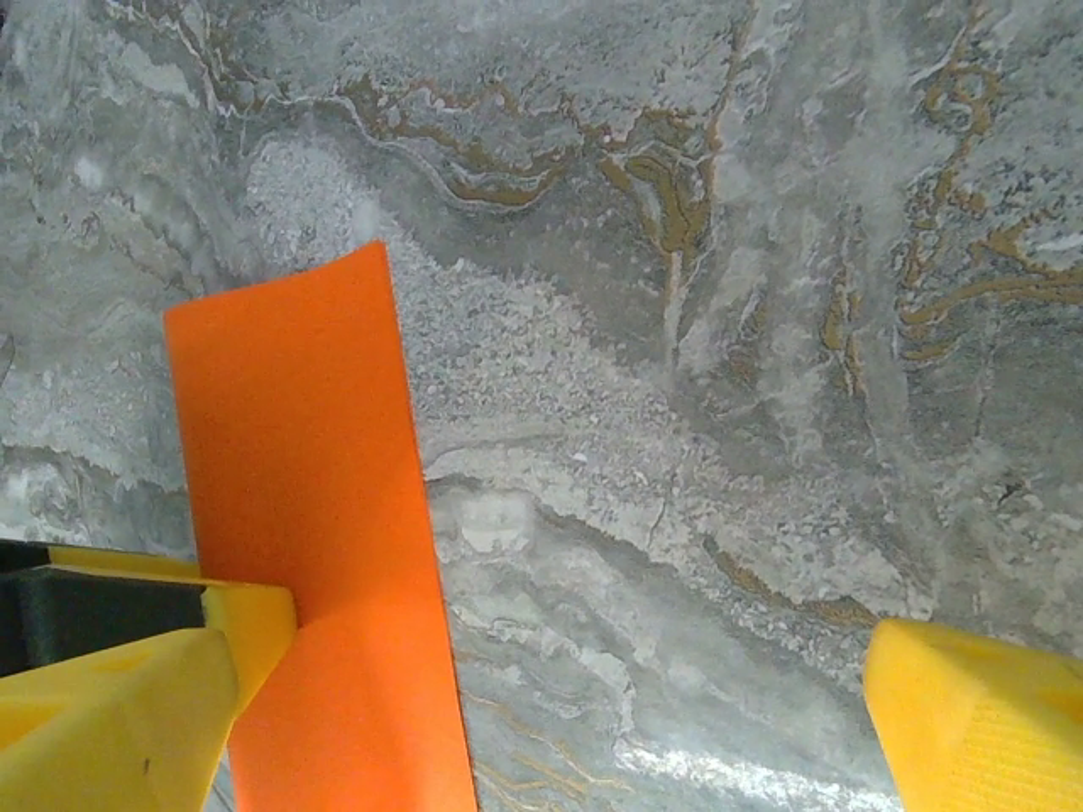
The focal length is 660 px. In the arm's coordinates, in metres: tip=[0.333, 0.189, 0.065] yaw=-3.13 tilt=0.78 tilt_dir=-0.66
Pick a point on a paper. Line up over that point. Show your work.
Paper: at (313, 491)
Where the gripper would land: (699, 582)
Gap right in the image: about -0.125 m
Gap up in the image: about 0.011 m
Image right, in the arm's axes = (cos(yaw), sin(yaw)) = (cos(-3.13), sin(-3.13)) = (-1.000, -0.012)
Image up, in the arm's axes = (-sin(yaw), cos(yaw)) = (0.012, -1.000)
Move = gap right * image right + gap up * image up = -0.125 * (-1.000, -0.012) + 0.011 * (0.012, -1.000) = (0.125, -0.009) m
New position = tip + move = (0.333, 0.189) + (0.125, -0.009) = (0.458, 0.180) m
Length of the move = sqrt(0.125^2 + (-0.009)^2) = 0.125 m
Lined up before moving (within 0.02 m)? 0.125 >= 0.02, so no
